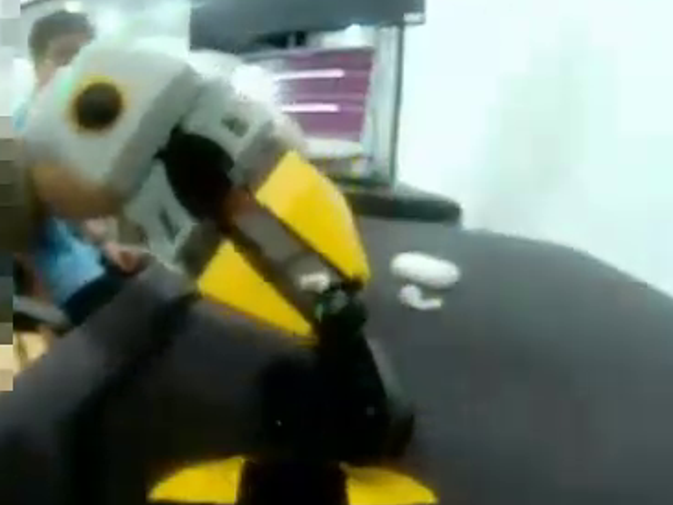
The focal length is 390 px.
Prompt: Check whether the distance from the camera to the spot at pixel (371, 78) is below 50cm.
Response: No

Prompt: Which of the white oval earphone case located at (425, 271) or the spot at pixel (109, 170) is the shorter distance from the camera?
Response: The spot at pixel (109, 170)

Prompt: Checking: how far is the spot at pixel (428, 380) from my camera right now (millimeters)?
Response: 186mm

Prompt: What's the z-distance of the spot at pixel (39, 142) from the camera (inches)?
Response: 5.6in

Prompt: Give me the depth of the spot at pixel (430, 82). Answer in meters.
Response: 1.709m

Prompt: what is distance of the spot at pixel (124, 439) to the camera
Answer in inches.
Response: 4.6in

